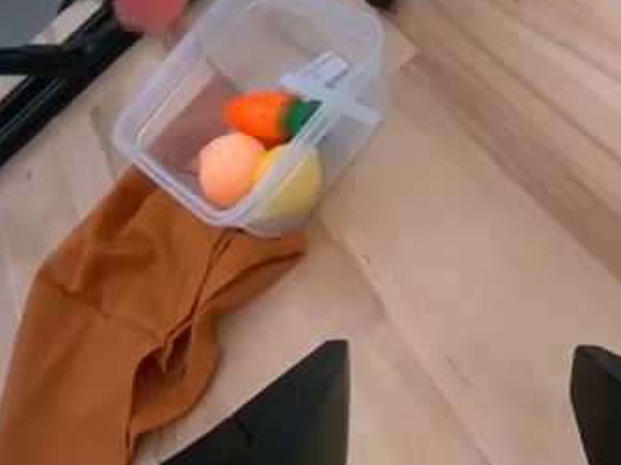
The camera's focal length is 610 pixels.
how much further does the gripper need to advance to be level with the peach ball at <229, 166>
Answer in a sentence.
The gripper's remaining advance to be level with the peach ball at <229, 166> is 12.6 inches.
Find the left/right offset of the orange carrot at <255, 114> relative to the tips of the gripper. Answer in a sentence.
To be in line with the orange carrot at <255, 114>, the fingertips should slide 4.4 inches left.
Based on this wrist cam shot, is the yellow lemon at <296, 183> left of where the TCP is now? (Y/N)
Y
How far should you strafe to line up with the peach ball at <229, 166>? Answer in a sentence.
Compared with the fingertips, the peach ball at <229, 166> sits off to the side by 4.9 inches left.
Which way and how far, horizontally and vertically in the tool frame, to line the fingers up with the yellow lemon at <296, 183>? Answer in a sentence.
The alignment correction needed for the yellow lemon at <296, 183> in the gripper's frame is 2.9 inches left and 1.2 inches down.
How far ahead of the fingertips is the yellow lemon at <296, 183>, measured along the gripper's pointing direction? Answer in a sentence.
Projected onto the approach axis, the distance from the fingertips to the yellow lemon at <296, 183> comes to 11.5 inches.
